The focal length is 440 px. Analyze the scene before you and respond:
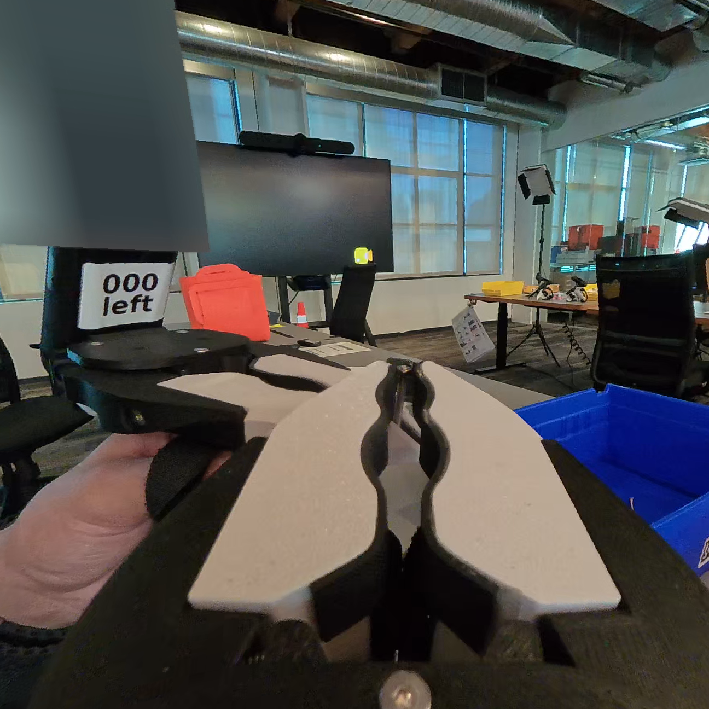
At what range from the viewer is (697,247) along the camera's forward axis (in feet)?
7.287

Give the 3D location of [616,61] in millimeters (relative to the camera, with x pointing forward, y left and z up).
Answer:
(4192, -2557, 2749)

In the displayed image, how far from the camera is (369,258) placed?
407.7 cm

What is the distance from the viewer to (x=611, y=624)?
0.054m

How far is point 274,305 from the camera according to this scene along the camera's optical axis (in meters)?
4.596

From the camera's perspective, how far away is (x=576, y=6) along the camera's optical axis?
386.6cm

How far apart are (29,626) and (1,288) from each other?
5104 millimetres

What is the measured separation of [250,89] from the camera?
4.895 metres

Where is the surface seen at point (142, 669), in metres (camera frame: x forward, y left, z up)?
(0.056, 0.026, -0.040)

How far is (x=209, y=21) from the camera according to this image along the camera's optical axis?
400.7cm

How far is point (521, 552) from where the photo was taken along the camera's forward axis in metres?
0.065

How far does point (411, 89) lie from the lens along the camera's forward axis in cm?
482.8

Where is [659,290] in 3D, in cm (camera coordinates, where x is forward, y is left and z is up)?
(182.9, -137.5, 27.3)
